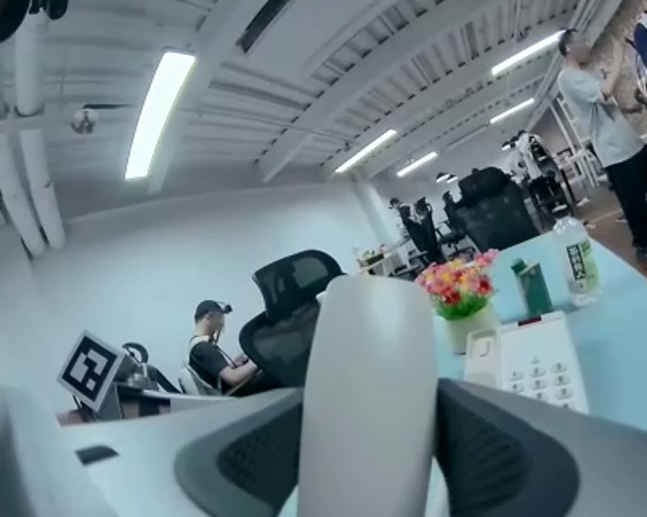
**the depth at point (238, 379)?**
Somewhere near 148.9 centimeters.

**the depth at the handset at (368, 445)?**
Somewhere near 7.7 centimeters.

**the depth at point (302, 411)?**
Somewhere near 9.2 centimeters.

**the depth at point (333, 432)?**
Somewhere near 8.1 centimeters.

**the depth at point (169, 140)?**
Somewhere near 202.4 centimeters.

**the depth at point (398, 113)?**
Somewhere near 371.5 centimeters.

